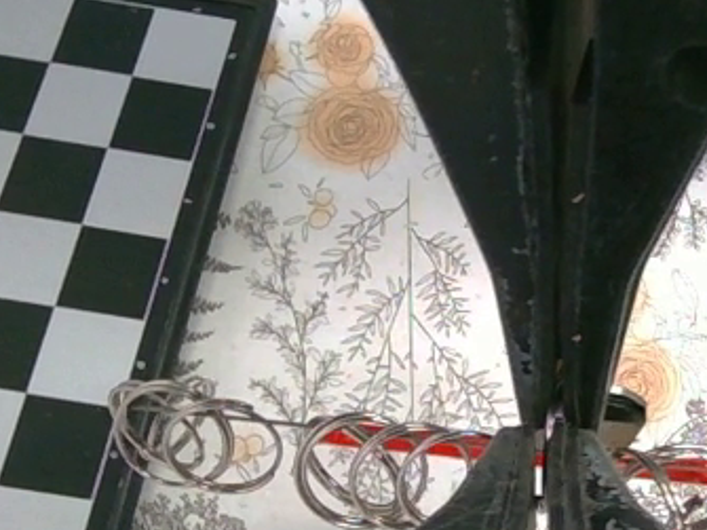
How far from the camera would you say the spot at (693,142) is? Give it in cm. Format: JSON
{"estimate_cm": 9.7}
Depth to the spot at (283,125), please. Give it in cm. Format: JSON
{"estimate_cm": 43.4}
From the camera, how far is the spot at (296,252)? Give it in cm. Format: JSON
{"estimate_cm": 41.0}
